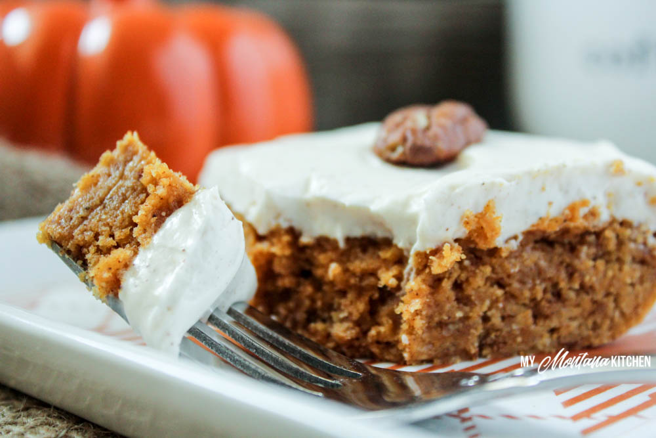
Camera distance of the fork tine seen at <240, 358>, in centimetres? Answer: Roughly 19.9 centimetres
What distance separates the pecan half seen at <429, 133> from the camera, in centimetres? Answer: Roughly 24.0 centimetres
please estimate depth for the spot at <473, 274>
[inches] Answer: Roughly 8.7 inches
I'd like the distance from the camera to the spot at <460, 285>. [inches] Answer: Roughly 8.8 inches
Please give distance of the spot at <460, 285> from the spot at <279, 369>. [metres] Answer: Roughly 0.046 metres
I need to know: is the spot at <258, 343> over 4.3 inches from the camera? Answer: Yes
